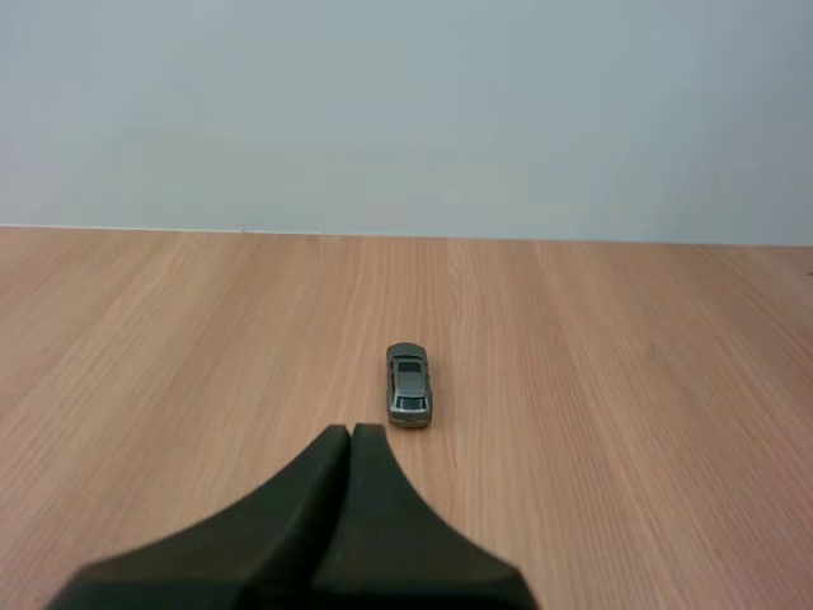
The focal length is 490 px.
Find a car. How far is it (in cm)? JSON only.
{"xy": [408, 362], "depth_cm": 30.2}
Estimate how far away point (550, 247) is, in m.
0.471
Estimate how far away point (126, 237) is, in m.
0.477
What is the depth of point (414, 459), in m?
0.270
